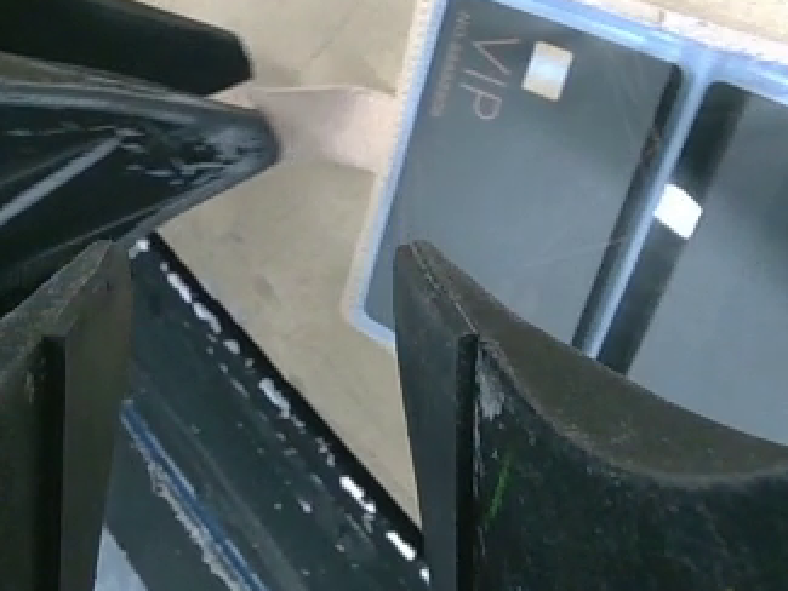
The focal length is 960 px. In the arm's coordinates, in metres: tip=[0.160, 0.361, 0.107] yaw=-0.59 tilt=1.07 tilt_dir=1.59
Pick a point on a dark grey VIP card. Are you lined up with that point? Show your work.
Dark grey VIP card: at (539, 117)
Spot straight below the gripper: (545, 206)
Offset right in the image ≈ -0.001 m
Offset up in the image ≈ 0.020 m
Image right, in the arm's axes = (cos(yaw), sin(yaw)) = (cos(-0.59), sin(-0.59)) = (0.831, -0.556)
Image up, in the arm's axes = (-sin(yaw), cos(yaw)) = (0.556, 0.831)
Move = offset right × image right + offset up × image up = -0.001 × (0.831, -0.556) + 0.020 × (0.556, 0.831) = (0.010, 0.017) m
Target = tip + move = (0.160, 0.361) + (0.010, 0.017) = (0.170, 0.378) m
Length of the move = √(0.010² + 0.017²) = 0.01972 m
Lined up (within 0.02 m)? 0.01972 < 0.02, so yes
